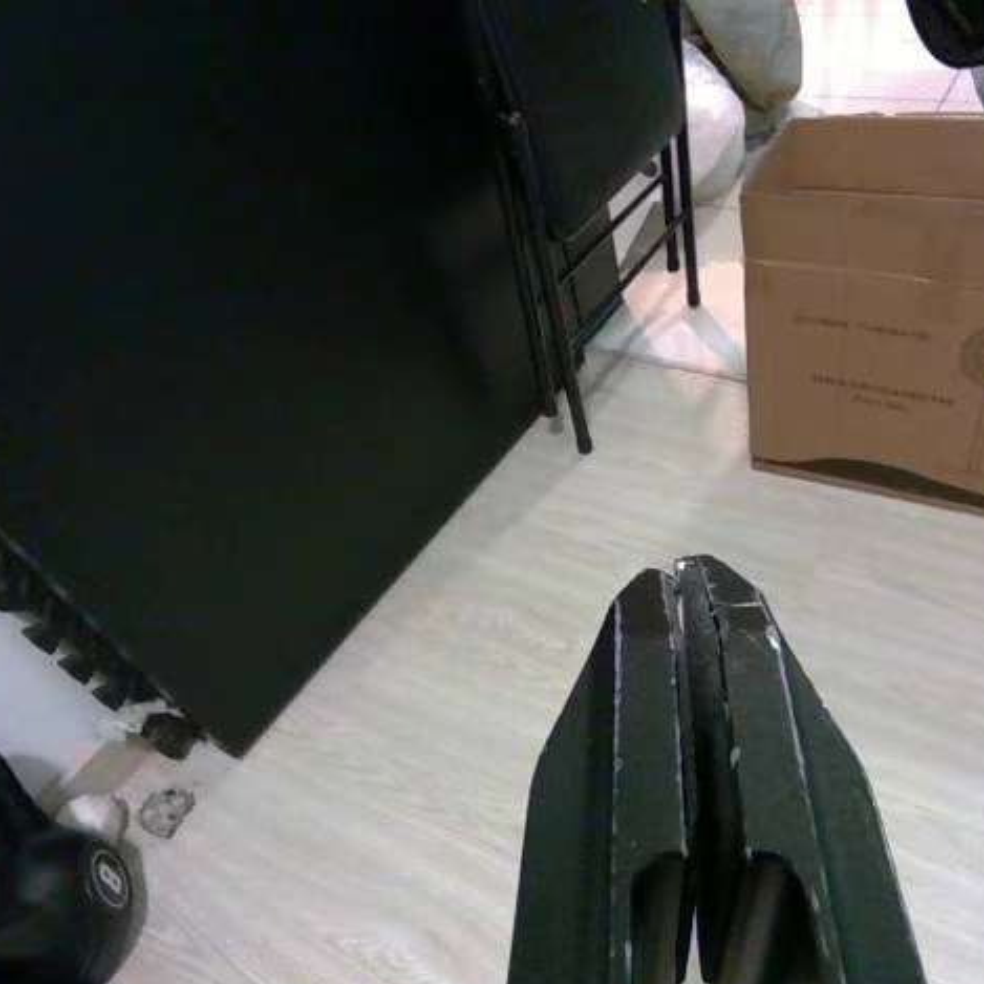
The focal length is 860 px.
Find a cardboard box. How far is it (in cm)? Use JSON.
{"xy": [964, 282], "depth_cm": 87.2}
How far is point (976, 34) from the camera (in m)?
1.080
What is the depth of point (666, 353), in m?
1.427
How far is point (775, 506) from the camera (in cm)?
114.9
